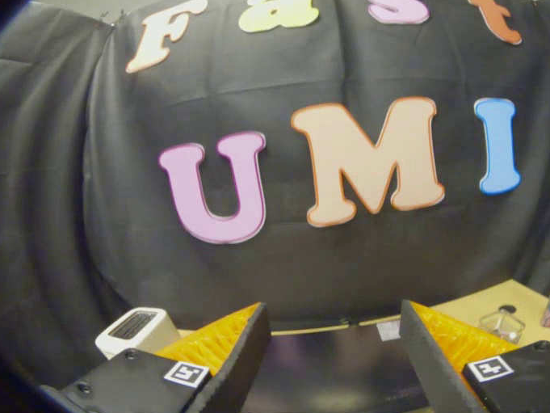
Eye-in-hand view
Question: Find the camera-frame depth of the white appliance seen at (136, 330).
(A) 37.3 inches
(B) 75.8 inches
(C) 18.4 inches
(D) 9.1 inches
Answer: (C) 18.4 inches

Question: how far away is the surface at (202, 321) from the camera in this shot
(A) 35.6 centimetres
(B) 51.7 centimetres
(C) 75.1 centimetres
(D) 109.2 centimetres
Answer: (C) 75.1 centimetres

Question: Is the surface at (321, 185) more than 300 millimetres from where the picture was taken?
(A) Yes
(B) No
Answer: (A) Yes

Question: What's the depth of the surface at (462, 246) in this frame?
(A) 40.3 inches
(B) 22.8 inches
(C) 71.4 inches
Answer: (B) 22.8 inches

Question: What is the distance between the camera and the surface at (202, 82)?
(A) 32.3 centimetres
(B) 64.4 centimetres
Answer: (B) 64.4 centimetres

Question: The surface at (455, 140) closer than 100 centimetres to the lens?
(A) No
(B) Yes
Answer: (B) Yes

